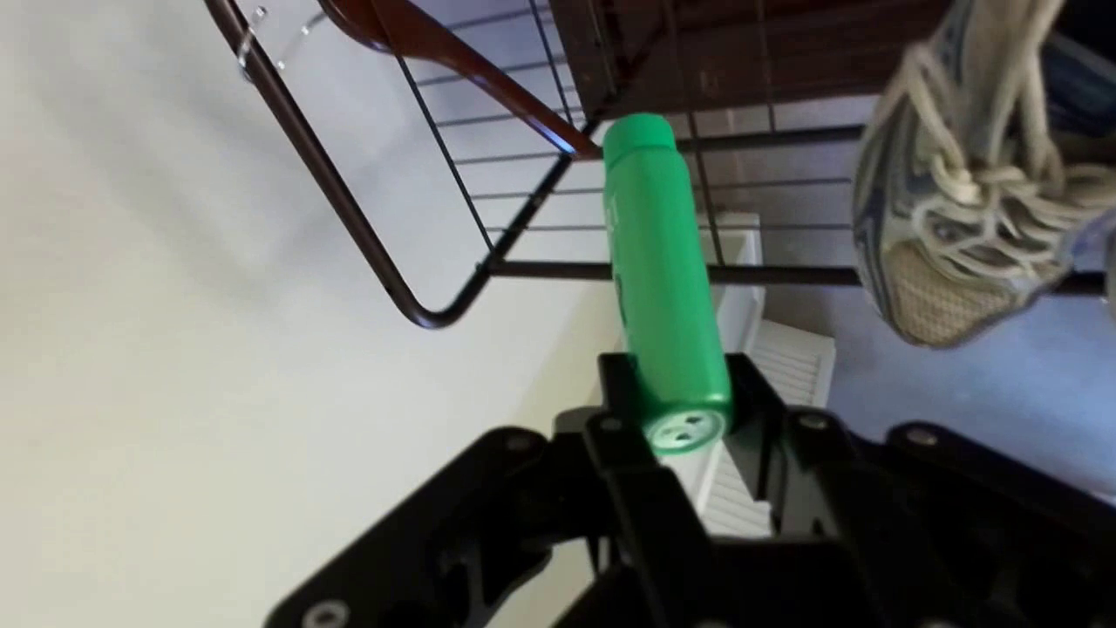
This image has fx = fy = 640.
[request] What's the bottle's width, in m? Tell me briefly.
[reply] The width across the bottle works out to 0.02 m.
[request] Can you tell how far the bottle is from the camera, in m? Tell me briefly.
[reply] Along the camera's viewing axis, the bottle is 0.16 m out.
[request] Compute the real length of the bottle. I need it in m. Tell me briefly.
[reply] Judging from the image, the bottle is about 0.10 m long.
